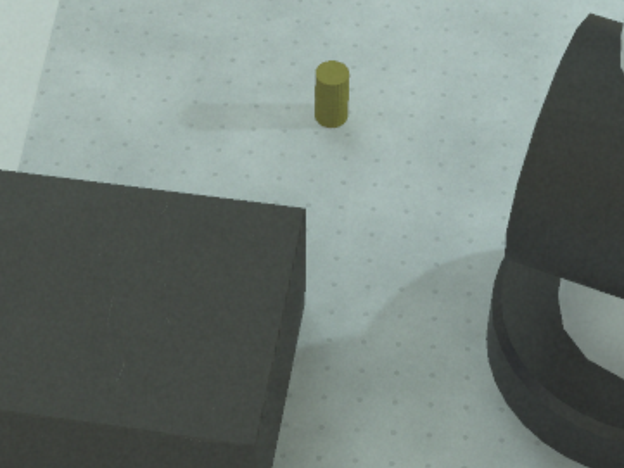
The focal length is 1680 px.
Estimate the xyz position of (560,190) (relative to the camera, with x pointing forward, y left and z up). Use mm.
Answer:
(646, -95, 17)

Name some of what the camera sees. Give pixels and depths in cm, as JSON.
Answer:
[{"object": "box", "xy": [95, 347], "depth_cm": 69.1}, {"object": "cap", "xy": [331, 94], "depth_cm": 84.4}]

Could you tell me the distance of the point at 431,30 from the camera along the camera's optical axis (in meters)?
0.909

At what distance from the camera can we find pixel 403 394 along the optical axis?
762mm

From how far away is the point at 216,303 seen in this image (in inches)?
27.78

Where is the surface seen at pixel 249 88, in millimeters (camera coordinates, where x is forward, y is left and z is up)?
(881, 32, 76)

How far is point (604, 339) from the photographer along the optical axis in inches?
28.20

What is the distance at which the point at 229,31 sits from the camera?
0.907 metres

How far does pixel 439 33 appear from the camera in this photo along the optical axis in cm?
90.7

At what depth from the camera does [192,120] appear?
0.867m

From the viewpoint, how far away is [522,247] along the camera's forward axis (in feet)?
2.206
